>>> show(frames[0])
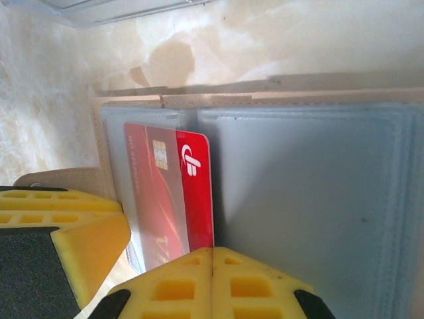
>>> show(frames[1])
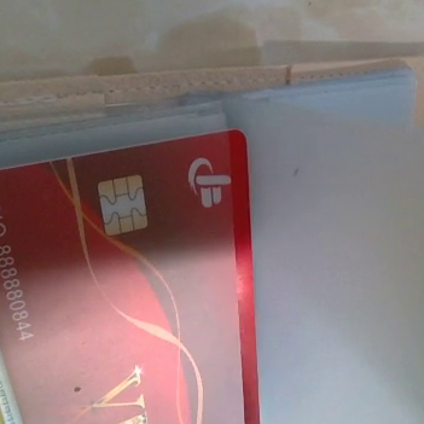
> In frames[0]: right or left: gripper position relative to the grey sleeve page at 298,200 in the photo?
Left.
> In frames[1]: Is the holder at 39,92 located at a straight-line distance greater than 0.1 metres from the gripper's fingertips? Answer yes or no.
No.
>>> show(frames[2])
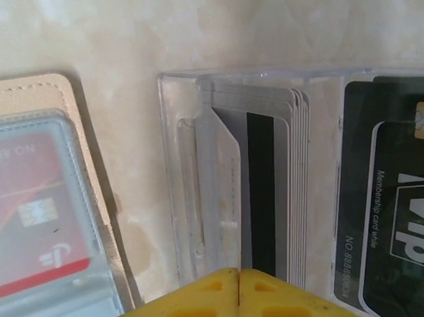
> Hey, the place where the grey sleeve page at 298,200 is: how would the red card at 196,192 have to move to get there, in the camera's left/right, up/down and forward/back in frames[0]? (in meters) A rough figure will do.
Right: 0.03 metres; down: 0.00 metres; back: 0.02 metres.
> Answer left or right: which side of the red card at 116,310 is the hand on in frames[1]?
Right.
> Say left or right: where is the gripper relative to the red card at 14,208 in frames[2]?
Right.
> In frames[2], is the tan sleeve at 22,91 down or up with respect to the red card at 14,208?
Up.
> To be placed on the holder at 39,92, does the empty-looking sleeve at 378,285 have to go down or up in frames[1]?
Up.
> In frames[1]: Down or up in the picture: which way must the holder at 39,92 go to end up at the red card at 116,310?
Down.
